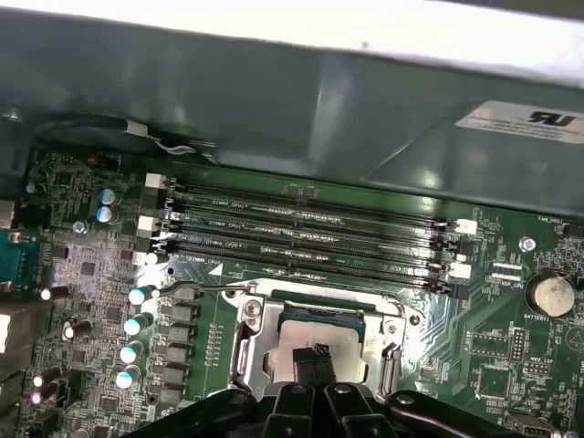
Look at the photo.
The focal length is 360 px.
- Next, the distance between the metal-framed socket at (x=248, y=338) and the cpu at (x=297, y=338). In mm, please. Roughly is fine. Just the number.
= 25
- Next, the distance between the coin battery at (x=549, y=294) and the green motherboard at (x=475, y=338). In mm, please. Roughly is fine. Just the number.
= 42
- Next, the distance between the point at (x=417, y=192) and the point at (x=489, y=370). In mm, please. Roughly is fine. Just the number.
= 98
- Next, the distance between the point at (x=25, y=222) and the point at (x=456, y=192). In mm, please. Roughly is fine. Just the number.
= 206
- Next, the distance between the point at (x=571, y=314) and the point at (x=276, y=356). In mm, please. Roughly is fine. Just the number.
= 152
